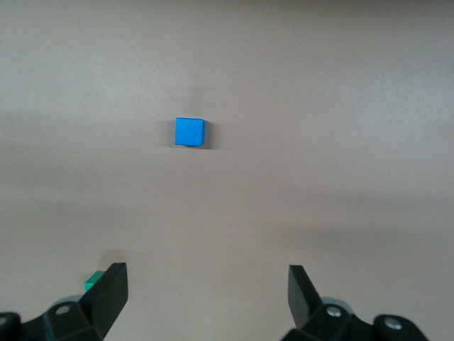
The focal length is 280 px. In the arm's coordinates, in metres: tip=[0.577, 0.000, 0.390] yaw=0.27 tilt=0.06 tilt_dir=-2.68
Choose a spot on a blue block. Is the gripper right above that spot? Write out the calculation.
Blue block: pixel (189, 129)
Going straight down, the gripper lands at: (233, 176)
Gap right in the picture ≈ -0.075 m
Gap up in the picture ≈ 0.093 m
Picture right, in the arm's axes = (cos(yaw), sin(yaw)) = (cos(0.27), sin(0.27)) = (0.964, 0.267)
Picture up, in the arm's axes = (-sin(yaw), cos(yaw)) = (-0.267, 0.964)
Move = gap right × picture right + gap up × picture up = -0.075 × (0.964, 0.267) + 0.093 × (-0.267, 0.964) = (-0.097, 0.070) m
Goal = tip + move = (0.577, 0.000) + (-0.097, 0.070) = (0.480, 0.070) m
Distance to move = √((-0.097)² + 0.070²) = 0.120 m
Lined up (within 0.02 m)? 0.120 ≥ 0.02, so no
